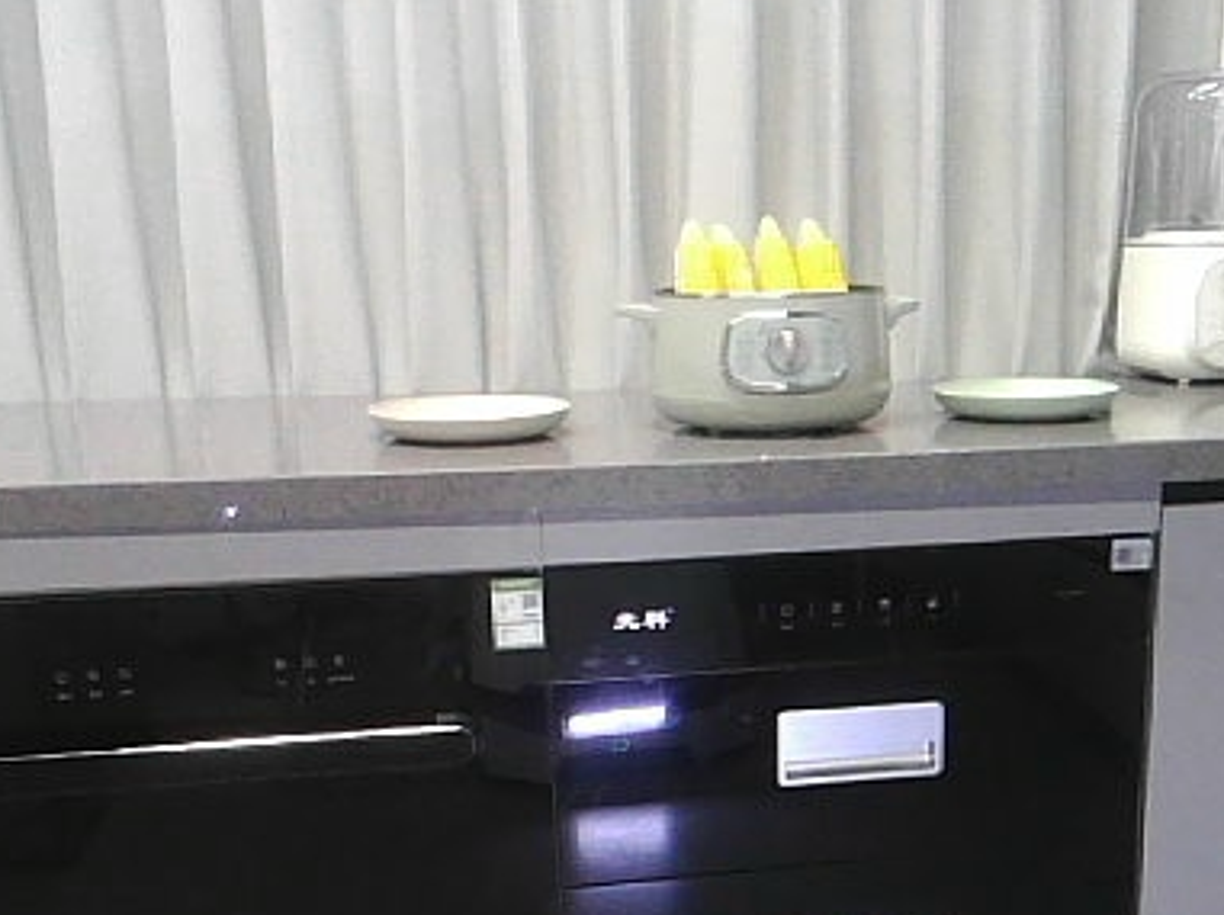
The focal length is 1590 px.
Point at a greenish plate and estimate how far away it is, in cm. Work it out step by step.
Position in the image: (1026, 396)
Edges: (936, 399), (1113, 399)
Size in pixels = 1113 - 936 = 177 px
Physical size ≈ 19.3 cm
Distance from the camera = focal length * physical size / size in pixels = 1590 * 19.3 / 177 = 173.4 cm
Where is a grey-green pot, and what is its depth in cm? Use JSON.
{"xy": [772, 361], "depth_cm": 159.9}
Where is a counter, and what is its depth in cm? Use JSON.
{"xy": [159, 470], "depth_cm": 137.3}
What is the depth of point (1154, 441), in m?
1.480
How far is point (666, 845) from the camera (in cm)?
150.5
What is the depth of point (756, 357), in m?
1.596
